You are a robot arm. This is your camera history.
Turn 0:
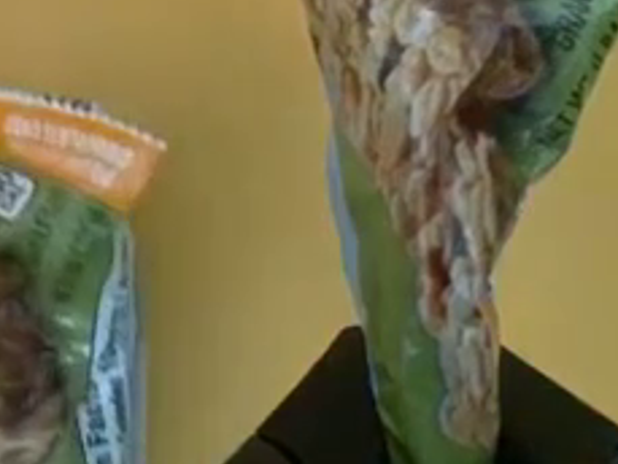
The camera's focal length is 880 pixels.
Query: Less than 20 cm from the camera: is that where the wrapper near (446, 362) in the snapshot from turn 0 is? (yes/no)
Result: Yes.
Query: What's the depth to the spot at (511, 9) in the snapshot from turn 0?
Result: It's roughly 7.5 cm from the lens.
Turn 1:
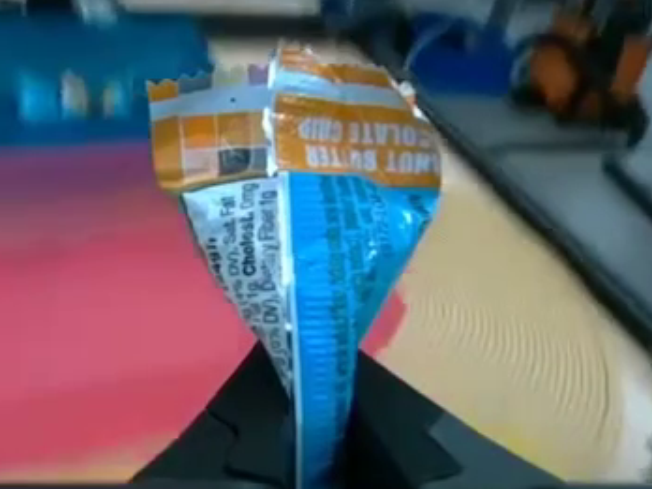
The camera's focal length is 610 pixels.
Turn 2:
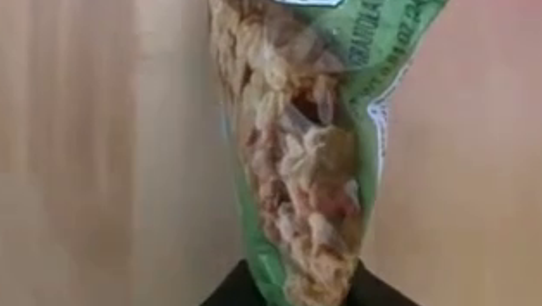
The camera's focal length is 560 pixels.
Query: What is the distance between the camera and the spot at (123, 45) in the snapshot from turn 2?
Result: Maybe 9.7 cm.
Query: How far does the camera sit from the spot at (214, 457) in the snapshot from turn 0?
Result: Roughly 16.8 cm from the viewpoint.
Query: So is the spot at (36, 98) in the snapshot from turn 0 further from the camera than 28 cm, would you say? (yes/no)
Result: No.
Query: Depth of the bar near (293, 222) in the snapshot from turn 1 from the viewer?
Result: 8.4 cm.
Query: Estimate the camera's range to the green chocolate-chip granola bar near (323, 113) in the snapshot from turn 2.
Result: It's 7.4 cm away.
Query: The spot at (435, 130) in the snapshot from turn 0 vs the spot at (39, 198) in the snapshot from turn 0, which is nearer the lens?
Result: I'd say the spot at (435, 130) in the snapshot from turn 0.
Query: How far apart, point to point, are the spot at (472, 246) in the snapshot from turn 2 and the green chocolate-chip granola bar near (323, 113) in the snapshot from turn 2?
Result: Estimated: 6.3 cm.
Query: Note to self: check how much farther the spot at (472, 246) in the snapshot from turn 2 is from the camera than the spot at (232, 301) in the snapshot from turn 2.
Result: Estimated 3.8 cm.
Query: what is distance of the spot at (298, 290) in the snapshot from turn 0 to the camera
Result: Close to 16.7 cm.
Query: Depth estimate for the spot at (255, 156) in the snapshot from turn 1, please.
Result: 8.7 cm from the camera.
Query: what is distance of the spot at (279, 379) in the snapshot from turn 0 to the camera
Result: That's 16.9 cm.
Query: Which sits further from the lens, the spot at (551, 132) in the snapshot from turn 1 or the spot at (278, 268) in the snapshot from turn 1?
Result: That would be the spot at (551, 132) in the snapshot from turn 1.
